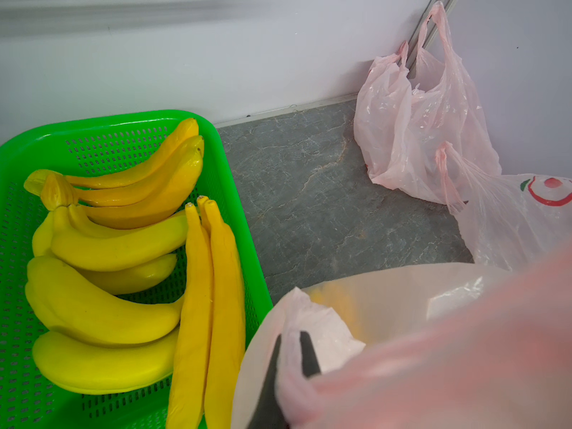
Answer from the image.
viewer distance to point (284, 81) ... 515 mm
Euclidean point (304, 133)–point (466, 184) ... 316 mm
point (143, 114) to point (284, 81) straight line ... 292 mm
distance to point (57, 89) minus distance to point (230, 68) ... -91 mm
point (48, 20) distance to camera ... 296 mm
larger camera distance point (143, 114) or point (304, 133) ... point (304, 133)
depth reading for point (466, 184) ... 421 mm
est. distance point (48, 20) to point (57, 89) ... 87 mm
